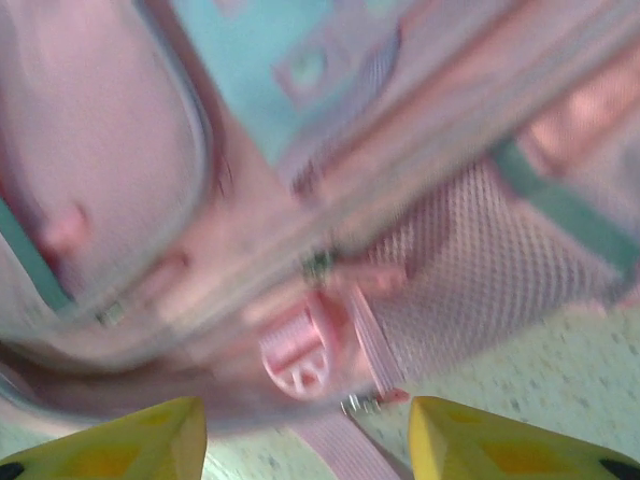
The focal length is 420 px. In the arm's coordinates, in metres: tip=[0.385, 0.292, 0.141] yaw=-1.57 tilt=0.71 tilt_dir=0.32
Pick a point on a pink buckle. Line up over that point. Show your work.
Pink buckle: pixel (297, 355)
Going straight down, the gripper lands at: (358, 389)
Offset right in the image ≈ -0.023 m
Offset up in the image ≈ 0.014 m
Image right, in the arm's axes = (cos(yaw), sin(yaw)) = (cos(-1.57), sin(-1.57)) = (0.001, -1.000)
Image up, in the arm's axes = (-sin(yaw), cos(yaw)) = (1.000, 0.001)
Move = offset right × image right + offset up × image up = -0.023 × (0.001, -1.000) + 0.014 × (1.000, 0.001) = (0.014, 0.023) m
Goal = tip + move = (0.385, 0.292) + (0.014, 0.023) = (0.399, 0.315) m
Distance to move = √(0.014² + 0.023²) = 0.027 m
Lined up before the move (within 0.02 m)? 0.027 ≥ 0.02, so no
